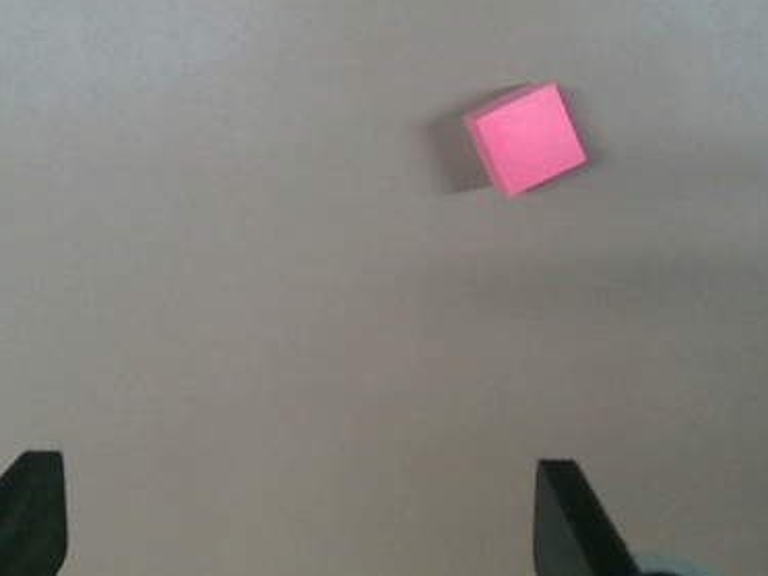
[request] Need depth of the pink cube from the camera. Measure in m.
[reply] 0.55 m
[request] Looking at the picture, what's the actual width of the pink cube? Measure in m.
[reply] 0.06 m
